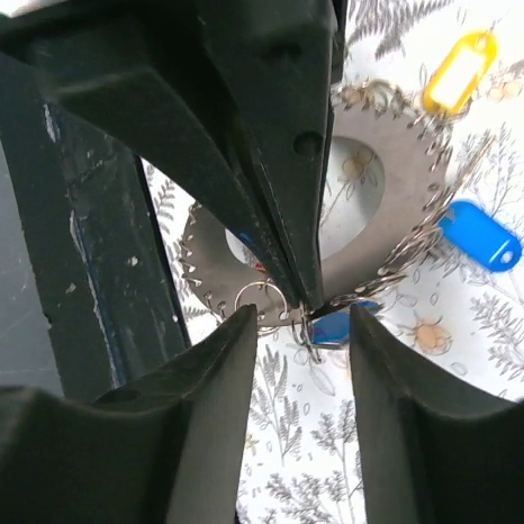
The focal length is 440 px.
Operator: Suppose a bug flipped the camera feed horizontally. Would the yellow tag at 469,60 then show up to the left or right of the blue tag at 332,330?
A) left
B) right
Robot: A
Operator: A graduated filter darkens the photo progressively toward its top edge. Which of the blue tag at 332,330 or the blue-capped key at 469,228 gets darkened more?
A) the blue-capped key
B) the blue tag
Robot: A
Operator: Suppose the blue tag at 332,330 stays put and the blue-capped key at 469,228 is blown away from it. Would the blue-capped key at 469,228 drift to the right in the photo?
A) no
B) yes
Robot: B
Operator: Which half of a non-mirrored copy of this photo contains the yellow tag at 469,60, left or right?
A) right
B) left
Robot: A
